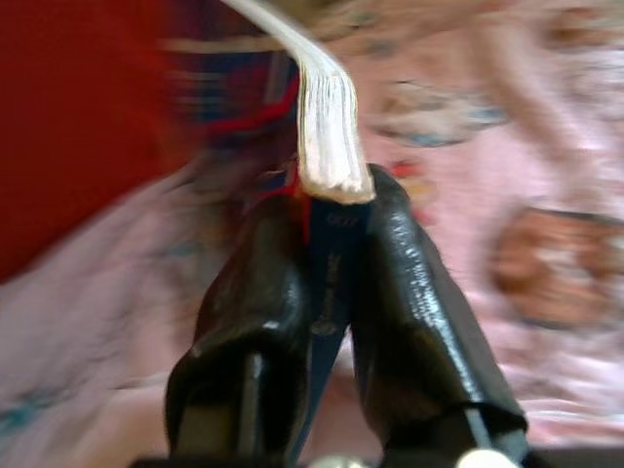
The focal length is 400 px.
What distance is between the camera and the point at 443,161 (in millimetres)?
536

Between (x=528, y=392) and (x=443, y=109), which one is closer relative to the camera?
(x=528, y=392)

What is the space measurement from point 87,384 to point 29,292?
0.126 m

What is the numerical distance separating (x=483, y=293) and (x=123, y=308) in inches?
15.55

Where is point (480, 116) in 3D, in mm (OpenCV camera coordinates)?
(259, -172, 590)

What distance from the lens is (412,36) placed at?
2.669ft

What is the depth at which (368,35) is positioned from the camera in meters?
0.826

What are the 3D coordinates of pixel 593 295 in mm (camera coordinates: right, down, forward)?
(261, 61, 356)

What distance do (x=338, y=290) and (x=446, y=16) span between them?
0.927 m

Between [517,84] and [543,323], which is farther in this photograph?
[517,84]

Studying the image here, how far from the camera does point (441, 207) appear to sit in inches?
19.06

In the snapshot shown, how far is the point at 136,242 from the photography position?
50.1 cm

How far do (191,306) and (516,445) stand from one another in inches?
16.07

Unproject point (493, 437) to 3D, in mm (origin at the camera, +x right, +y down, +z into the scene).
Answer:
(30, 33, 62)

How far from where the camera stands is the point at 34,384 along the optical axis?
39.3 cm

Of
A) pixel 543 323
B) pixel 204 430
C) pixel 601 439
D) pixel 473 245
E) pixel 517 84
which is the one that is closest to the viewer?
pixel 204 430

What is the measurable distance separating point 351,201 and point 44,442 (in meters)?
0.436

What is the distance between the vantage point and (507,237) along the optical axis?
43.4cm

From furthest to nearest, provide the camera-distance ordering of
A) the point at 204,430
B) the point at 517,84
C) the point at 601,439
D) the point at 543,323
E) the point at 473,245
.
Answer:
the point at 517,84 > the point at 473,245 > the point at 543,323 > the point at 601,439 > the point at 204,430

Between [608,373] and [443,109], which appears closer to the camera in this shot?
[608,373]

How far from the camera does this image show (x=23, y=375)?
0.390 m

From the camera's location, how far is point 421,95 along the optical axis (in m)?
0.648

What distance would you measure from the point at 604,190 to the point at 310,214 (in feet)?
1.644
